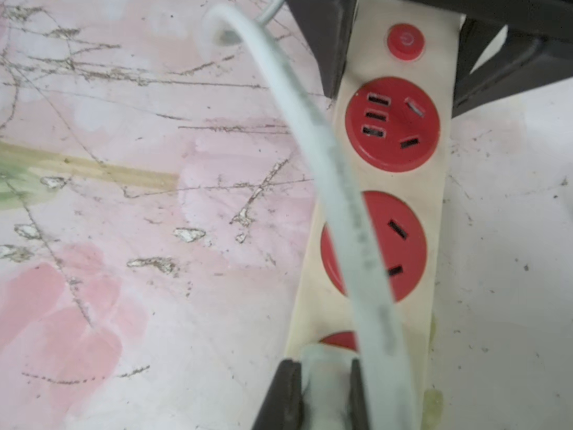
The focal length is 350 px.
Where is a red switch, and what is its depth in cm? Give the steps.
Pixel: (405, 42)
Opposite edges: (387, 36), (424, 48)
Size in pixels = √((424 − 387)² + (48 − 36)²) = 39 px
Real size ≈ 1.6 cm
Distance = focal length × real size ÷ size in pixels = 350 × 1.6 ÷ 39 = 14.4 cm
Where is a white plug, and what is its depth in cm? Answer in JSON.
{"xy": [327, 380], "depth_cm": 8.4}
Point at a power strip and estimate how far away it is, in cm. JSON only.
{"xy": [400, 179], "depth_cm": 12.6}
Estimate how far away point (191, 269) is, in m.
0.15
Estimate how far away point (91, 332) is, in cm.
14.1
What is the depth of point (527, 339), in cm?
15.1
